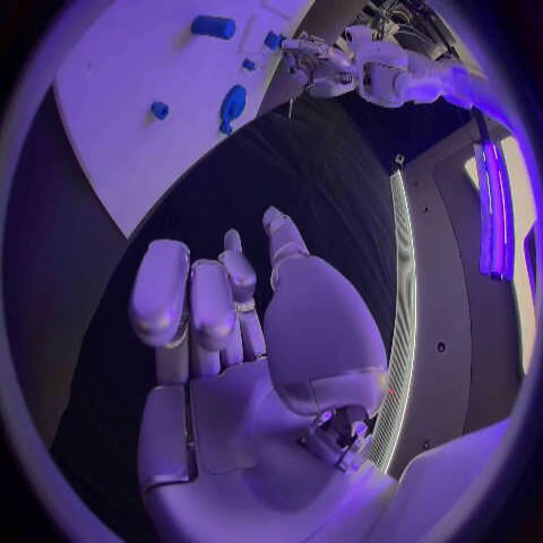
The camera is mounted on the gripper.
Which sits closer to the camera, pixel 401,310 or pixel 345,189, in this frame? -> pixel 345,189
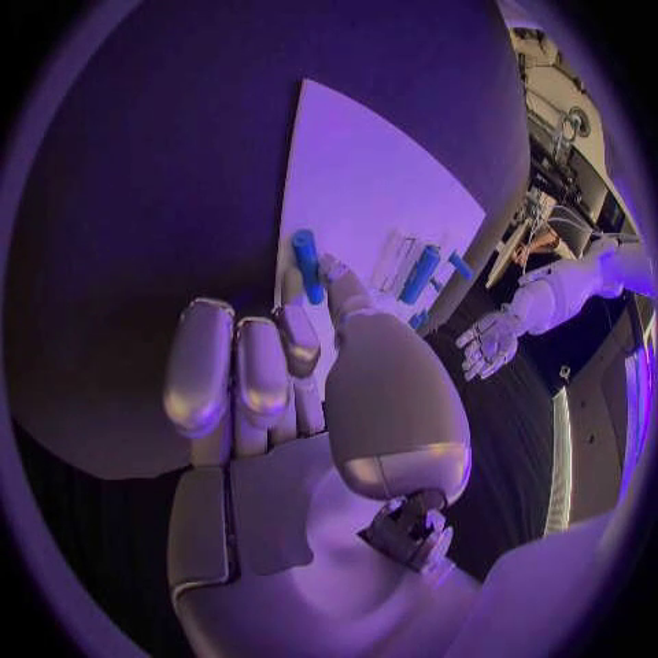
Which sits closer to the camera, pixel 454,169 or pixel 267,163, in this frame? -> pixel 267,163
